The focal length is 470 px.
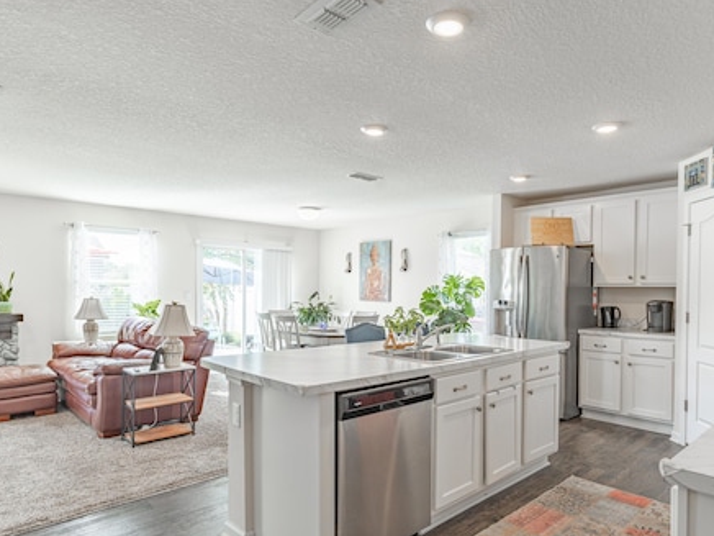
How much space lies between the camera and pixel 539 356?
315 centimetres

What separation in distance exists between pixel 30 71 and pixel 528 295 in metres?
4.23

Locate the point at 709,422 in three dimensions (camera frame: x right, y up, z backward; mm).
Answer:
(2785, -1211, -3371)

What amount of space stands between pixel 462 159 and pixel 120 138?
8.83ft

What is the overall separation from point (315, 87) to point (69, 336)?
5604 millimetres

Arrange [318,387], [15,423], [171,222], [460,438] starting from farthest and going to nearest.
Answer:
[171,222]
[15,423]
[460,438]
[318,387]

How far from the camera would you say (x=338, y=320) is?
27.0ft

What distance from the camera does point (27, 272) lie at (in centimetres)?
653

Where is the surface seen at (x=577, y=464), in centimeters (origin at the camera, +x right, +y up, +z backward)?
(166, -148, -331)

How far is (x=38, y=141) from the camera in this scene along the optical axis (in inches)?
160

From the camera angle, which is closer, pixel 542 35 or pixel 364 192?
pixel 542 35

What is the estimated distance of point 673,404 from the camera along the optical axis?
3825 mm

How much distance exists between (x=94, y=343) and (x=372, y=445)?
17.0 feet

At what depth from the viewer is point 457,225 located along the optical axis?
6.64 meters

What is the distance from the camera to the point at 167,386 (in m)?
4.53

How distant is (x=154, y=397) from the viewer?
434 cm

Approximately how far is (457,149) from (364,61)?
5.25ft

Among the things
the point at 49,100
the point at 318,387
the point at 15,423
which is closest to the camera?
the point at 318,387

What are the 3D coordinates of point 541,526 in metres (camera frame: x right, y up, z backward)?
(1.02, -1.42, -2.43)

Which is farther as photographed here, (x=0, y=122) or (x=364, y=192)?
(x=364, y=192)

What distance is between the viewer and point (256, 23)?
7.04 ft

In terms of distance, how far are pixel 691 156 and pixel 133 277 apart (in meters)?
7.01

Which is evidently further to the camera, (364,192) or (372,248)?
(372,248)
